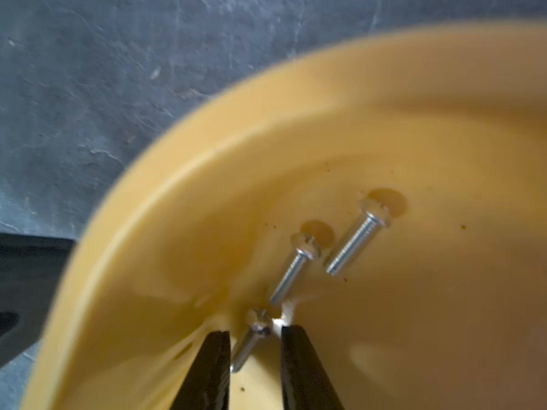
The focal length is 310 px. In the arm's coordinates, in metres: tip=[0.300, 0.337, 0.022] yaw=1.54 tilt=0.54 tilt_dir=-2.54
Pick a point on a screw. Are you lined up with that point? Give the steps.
Screw: pixel (373, 220)
Where the gripper would land: (265, 340)
Gap right in the picture ≈ 0.033 m
Gap up in the picture ≈ 0.041 m
Picture right, in the arm's axes = (cos(yaw), sin(yaw)) = (cos(1.54), sin(1.54)) = (0.031, 1.000)
Picture up, in the arm's axes = (-sin(yaw), cos(yaw)) = (-1.000, 0.031)
Move = gap right × picture right + gap up × picture up = 0.033 × (0.031, 1.000) + 0.041 × (-1.000, 0.031) = (-0.040, 0.034) m
New position = tip + move = (0.300, 0.337) + (-0.040, 0.034) = (0.260, 0.371) m
Length of the move = √((-0.040)² + 0.034²) = 0.052 m
Lined up (within 0.02 m)? 0.052 ≥ 0.02, so no
